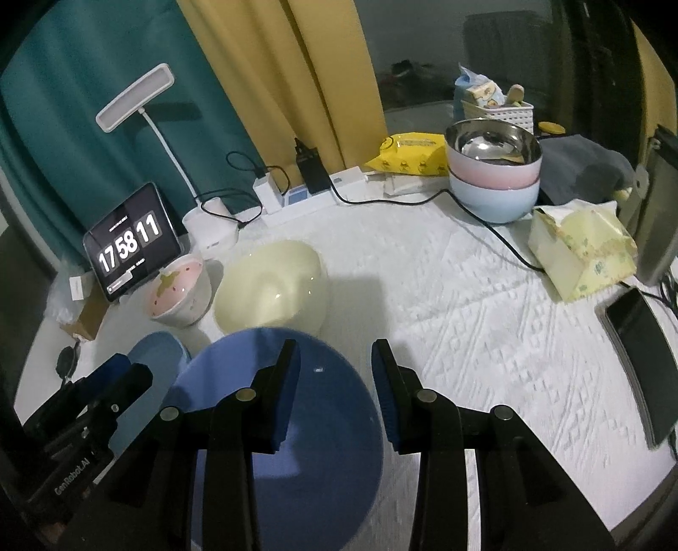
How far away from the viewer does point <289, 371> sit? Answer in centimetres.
I'd say 9.4 cm.

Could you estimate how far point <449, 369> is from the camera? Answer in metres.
The depth is 0.186 m.

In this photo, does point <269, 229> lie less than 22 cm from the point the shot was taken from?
No

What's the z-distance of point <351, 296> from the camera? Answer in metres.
Roughly 0.273 m.

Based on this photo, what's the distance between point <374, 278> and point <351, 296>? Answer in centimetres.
Somewhere around 3.2 cm.

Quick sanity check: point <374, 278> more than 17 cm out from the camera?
Yes

